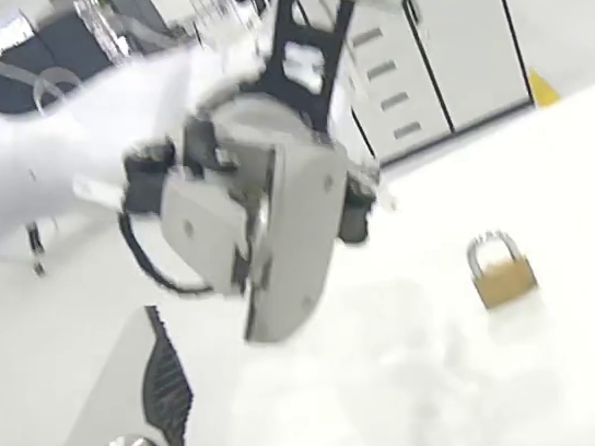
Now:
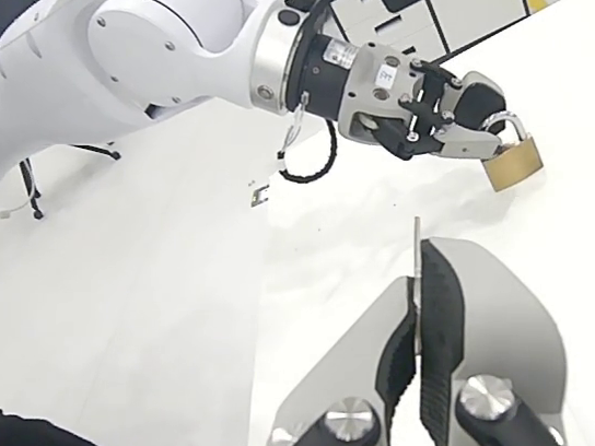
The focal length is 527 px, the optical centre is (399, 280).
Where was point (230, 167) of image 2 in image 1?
hidden
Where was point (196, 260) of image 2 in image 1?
[192, 325]
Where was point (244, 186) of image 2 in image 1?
hidden
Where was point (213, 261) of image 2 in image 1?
[210, 327]
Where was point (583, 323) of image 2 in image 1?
out of view
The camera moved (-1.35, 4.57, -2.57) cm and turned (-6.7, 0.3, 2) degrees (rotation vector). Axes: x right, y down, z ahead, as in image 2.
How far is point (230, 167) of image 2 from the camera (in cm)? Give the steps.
Same point in image 1: hidden, so can't triangulate
Depth ≈ 259.3 cm
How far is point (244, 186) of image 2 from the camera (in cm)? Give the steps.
Same point in image 1: hidden, so can't triangulate
Depth ≈ 236.3 cm
